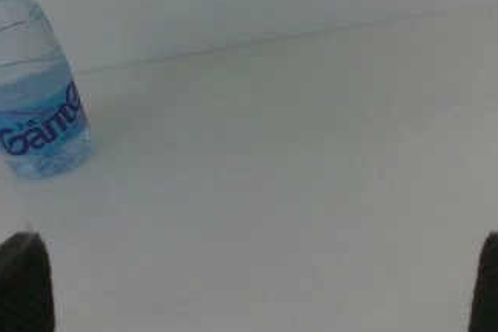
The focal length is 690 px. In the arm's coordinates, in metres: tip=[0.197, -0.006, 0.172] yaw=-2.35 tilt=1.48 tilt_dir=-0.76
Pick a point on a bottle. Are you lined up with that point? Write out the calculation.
Bottle: at (19, 69)
Going straight down, the gripper lands: below the image
Gap right in the image ≈ -0.160 m
Gap up in the image ≈ 0.335 m
Image right, in the arm's axes = (cos(yaw), sin(yaw)) = (cos(-2.35), sin(-2.35)) = (-0.703, -0.711)
Image up, in the arm's axes = (-sin(yaw), cos(yaw)) = (0.711, -0.703)
Move = gap right · image right + gap up · image up = -0.160 · (-0.703, -0.711) + 0.335 · (0.711, -0.703) = (0.351, -0.122) m
New position = tip + move = (0.197, -0.006) + (0.351, -0.122) = (0.548, -0.128) m
Length of the move = √(0.351² + (-0.122)²) = 0.372 m
Lined up (within 0.02 m)? 0.372 ≥ 0.02, so no
